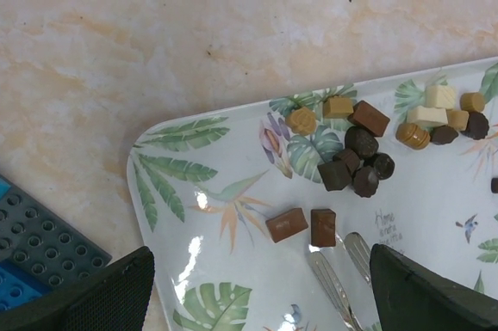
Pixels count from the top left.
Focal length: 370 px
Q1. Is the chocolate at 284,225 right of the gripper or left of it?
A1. right

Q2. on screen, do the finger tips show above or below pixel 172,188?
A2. below

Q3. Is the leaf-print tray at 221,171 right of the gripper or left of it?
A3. left

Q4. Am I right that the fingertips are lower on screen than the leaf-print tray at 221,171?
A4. yes

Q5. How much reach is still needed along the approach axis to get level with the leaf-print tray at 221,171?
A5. about 16.0 cm

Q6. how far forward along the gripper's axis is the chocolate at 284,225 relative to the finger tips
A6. about 12.3 cm

